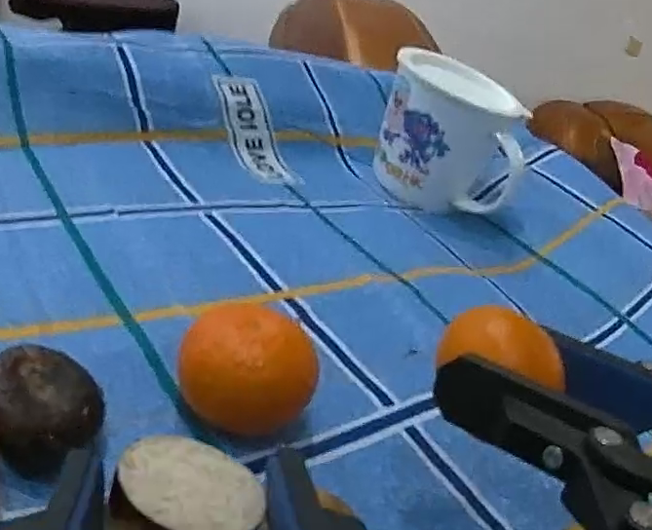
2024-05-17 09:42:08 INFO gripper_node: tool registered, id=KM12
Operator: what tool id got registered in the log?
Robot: tool id KM12
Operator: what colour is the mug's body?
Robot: mostly white
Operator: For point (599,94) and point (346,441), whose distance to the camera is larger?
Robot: point (599,94)
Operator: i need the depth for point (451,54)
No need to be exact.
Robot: roughly 250 centimeters
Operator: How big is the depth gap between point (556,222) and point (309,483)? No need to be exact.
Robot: roughly 33 centimeters
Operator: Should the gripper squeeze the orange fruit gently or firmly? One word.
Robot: Gently
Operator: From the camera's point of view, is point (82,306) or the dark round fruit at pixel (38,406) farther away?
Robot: point (82,306)
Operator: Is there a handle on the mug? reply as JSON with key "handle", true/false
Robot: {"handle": true}
